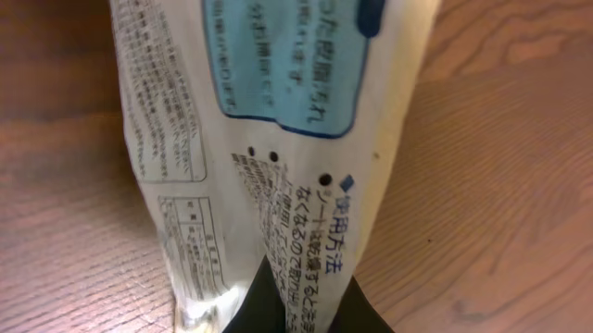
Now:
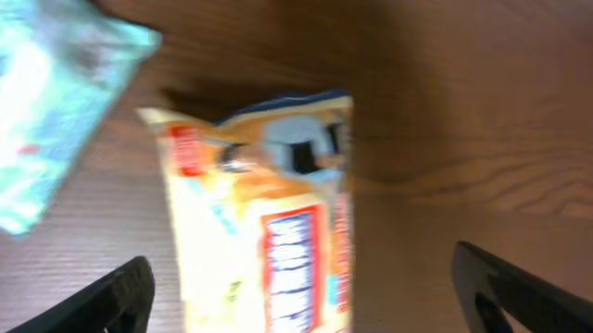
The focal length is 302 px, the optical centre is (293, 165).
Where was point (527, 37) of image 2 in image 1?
out of view
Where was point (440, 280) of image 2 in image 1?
[397, 196]
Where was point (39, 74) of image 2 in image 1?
out of view
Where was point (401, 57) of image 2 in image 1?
out of view
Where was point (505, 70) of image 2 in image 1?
out of view
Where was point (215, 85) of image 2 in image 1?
out of view
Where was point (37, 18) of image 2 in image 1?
out of view
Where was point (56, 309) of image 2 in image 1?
on the gripper
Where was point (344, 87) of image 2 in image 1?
out of view
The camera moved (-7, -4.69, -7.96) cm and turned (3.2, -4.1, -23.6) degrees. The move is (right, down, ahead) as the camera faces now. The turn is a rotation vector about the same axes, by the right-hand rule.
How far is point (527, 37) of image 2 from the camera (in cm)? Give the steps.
In image 1: out of view, so can't triangulate
Depth ≈ 29.8 cm
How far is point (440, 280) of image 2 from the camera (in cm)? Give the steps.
In image 1: (397, 196)
Lens distortion: small
With the camera's turn undone = (397, 196) rotated by (-3.2, 4.1, 23.6) degrees = (397, 259)
Shift in x = 397 - 440 = -43 px
Pixels from centre = 397 - 293 = 104 px
Depth = (focal length * move right - pixels from centre * move ahead) / shift = (302 * (-7) - 104 * (-7.96)) / (-43) = (-2114 - (-827.84)) / (-43) = -1286.16 / (-43) = 29.9 cm
